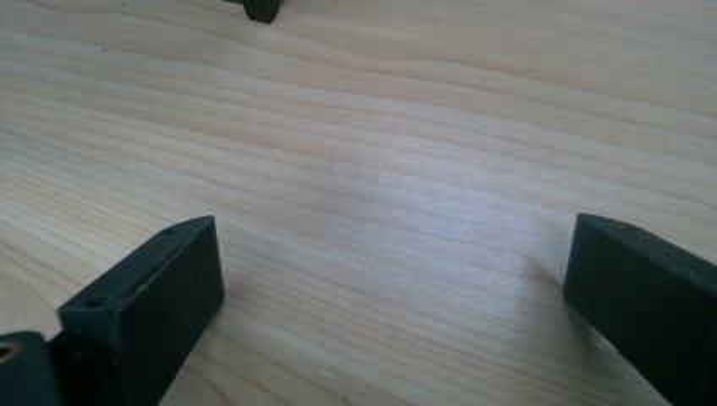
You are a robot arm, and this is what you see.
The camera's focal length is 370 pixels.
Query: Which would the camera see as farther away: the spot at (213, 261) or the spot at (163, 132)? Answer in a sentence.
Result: Between the spot at (213, 261) and the spot at (163, 132), the more distant from the lens is the spot at (163, 132).
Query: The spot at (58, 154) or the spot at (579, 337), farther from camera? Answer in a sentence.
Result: Checking the spot at (58, 154) against the spot at (579, 337), the farther from the camera turns out to be the spot at (58, 154).
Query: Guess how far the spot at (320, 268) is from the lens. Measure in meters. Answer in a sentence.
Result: The distance between the lens and the spot at (320, 268) is 0.100 meters.
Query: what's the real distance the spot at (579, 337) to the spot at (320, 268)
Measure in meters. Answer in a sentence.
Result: The spot at (579, 337) and the spot at (320, 268) are 0.068 meters apart.
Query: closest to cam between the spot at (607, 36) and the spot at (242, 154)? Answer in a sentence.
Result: Of the spot at (607, 36) and the spot at (242, 154), the camera is closer to the spot at (242, 154).
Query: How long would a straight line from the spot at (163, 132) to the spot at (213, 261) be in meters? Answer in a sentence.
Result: The direct distance between the spot at (163, 132) and the spot at (213, 261) works out to 0.064 meters.
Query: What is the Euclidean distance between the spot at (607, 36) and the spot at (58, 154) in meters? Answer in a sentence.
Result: The spot at (607, 36) and the spot at (58, 154) are 0.201 meters apart.
